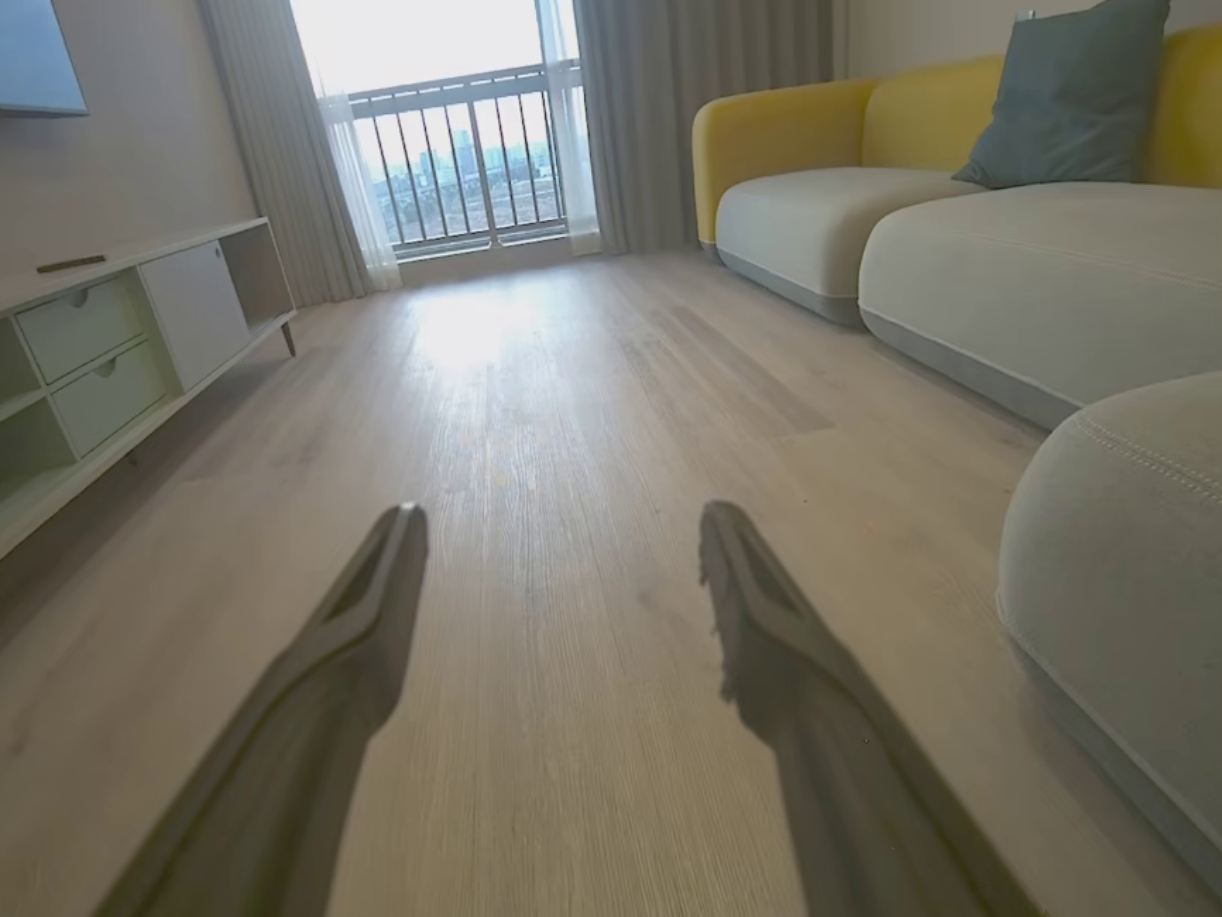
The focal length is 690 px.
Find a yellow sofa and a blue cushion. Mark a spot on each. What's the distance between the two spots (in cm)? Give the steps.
Yellow sofa: pixel (786, 129), depth ≈ 267.7 cm
Blue cushion: pixel (1074, 88), depth ≈ 150.7 cm
Difference in the image plane ≈ 52.6 cm
Depth difference = 267.7 − 150.7 = 117.0 cm
Total distance = √(difference in the image plane² + depth difference²) = √(52.6² + 117.0²) = 128.3 cm
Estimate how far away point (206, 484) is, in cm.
160.5
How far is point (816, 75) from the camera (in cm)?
339.3
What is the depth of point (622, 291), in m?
2.800
